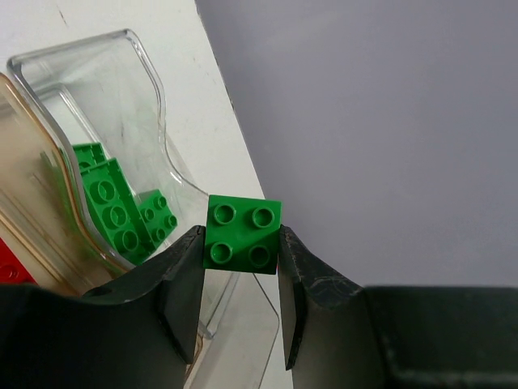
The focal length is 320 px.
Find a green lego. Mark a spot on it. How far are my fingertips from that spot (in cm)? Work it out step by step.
Where the fingertips would meet: at (241, 233), depth ≈ 14.9 cm
Green lego: at (241, 233), depth ≈ 13.5 cm
Forward = object depth - fingertip depth = 13.5 - 14.9 = -1.4 cm
Right of the fingertips ≈ 0.1 cm
Down from the fingertips ≈ -0.1 cm
Straight-line distance = √(forward² + right² + down²) = √((-1.4)² + 0.1² + (-0.1)²) = 1.4 cm
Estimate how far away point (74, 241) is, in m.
0.187
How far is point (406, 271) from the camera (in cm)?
43.8
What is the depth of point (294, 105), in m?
0.402
